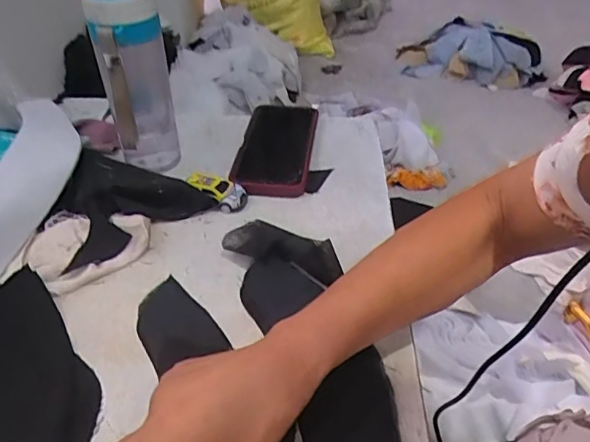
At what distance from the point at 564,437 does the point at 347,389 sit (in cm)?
18.2

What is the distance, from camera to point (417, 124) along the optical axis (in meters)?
1.328

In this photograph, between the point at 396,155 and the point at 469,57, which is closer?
the point at 396,155

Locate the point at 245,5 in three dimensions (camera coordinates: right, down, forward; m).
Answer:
(-0.162, -0.708, 1.682)

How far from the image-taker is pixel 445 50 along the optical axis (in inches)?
65.26

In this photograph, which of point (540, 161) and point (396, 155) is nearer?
point (540, 161)

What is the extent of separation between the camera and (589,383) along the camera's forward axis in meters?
0.739

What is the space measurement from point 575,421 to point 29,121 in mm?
554

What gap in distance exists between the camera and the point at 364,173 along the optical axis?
0.547m

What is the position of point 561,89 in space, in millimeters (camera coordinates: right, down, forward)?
(750, -372, 1446)

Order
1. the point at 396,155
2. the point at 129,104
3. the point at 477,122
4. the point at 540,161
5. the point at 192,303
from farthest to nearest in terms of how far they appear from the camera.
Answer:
the point at 477,122, the point at 396,155, the point at 129,104, the point at 192,303, the point at 540,161

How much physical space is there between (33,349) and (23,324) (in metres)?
0.023

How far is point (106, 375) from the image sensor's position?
364 mm

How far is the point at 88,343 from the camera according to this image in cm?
38.5

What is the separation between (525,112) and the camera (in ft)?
4.905

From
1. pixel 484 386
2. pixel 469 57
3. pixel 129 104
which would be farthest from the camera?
pixel 469 57

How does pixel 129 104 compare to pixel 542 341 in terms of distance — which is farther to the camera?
pixel 542 341

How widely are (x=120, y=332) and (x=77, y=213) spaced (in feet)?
0.447

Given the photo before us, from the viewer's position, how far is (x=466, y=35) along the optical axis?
163.1 cm

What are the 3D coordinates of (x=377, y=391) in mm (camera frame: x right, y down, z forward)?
(55, 113, 339)

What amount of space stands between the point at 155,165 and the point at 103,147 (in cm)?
7.7

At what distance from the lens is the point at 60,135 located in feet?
1.759

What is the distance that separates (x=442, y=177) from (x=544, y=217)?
3.124 feet
